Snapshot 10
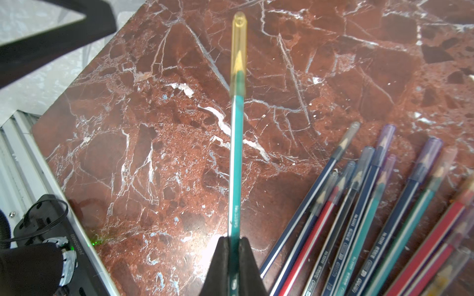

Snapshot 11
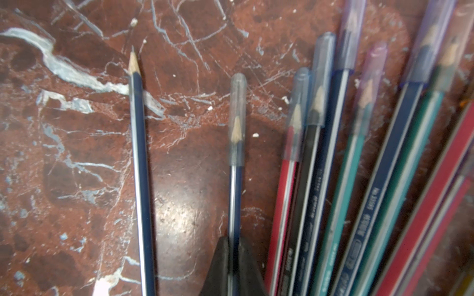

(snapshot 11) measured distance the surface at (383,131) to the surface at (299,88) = 0.053 m
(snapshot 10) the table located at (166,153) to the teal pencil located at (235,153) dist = 0.171 m
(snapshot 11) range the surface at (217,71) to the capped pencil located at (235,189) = 0.065 m
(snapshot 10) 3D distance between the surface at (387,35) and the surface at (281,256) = 0.279 m
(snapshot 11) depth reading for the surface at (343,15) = 0.092 m
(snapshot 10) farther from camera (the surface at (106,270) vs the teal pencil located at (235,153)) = the surface at (106,270)
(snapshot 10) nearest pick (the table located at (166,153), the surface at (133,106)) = the table located at (166,153)
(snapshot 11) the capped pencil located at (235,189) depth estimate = 0.092 m
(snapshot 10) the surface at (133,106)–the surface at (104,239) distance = 0.183 m
